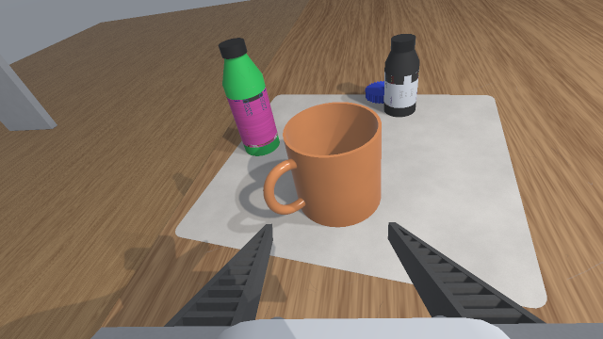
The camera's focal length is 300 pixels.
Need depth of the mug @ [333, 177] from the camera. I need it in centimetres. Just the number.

26.0

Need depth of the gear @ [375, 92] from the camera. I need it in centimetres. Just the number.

47.1

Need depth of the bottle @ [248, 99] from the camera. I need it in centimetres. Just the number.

36.2

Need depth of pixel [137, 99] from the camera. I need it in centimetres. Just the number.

229.5

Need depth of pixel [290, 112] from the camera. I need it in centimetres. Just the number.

49.5

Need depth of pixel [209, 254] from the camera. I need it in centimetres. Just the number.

30.4

